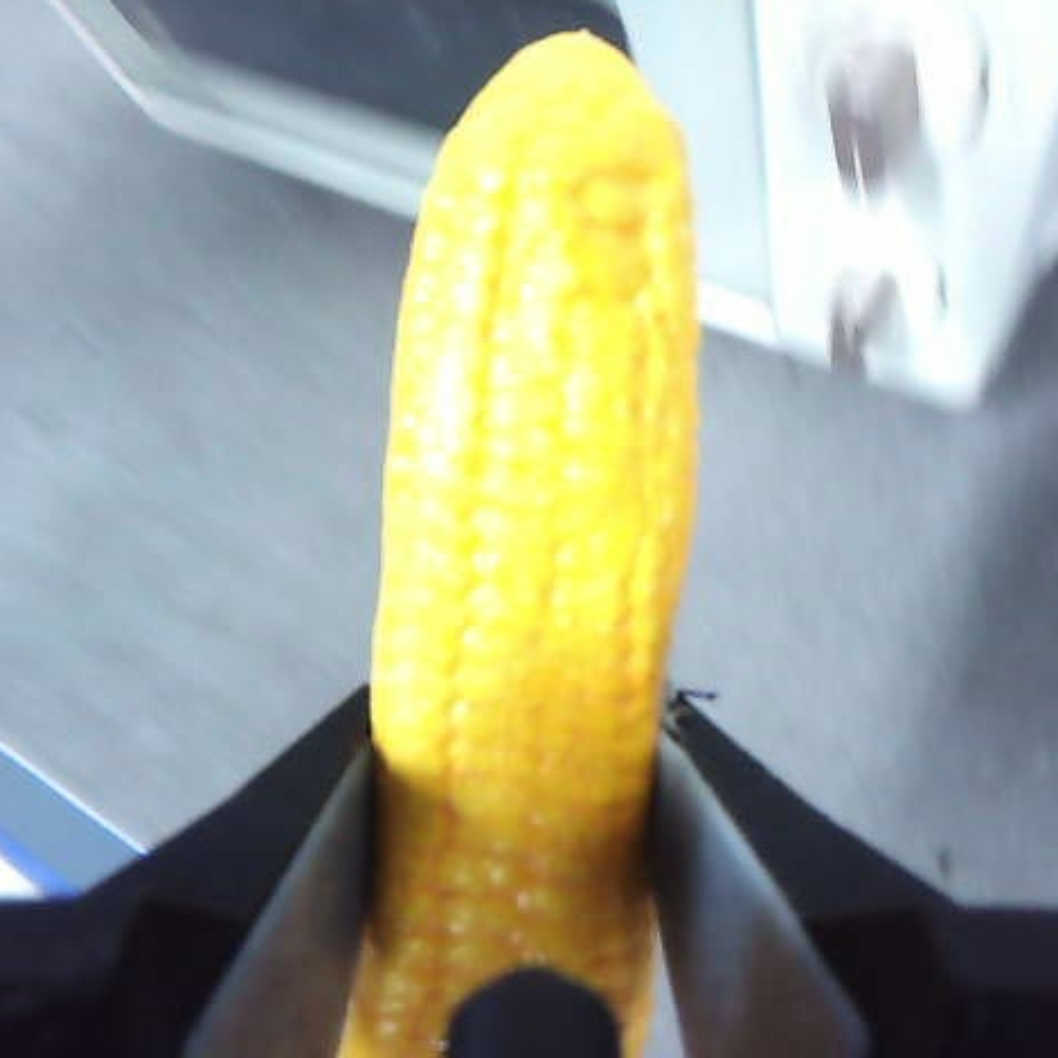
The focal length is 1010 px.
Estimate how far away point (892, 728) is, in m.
0.316
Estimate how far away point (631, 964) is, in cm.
11.2
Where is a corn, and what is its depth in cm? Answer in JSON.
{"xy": [541, 404], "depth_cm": 9.9}
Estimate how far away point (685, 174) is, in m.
0.104
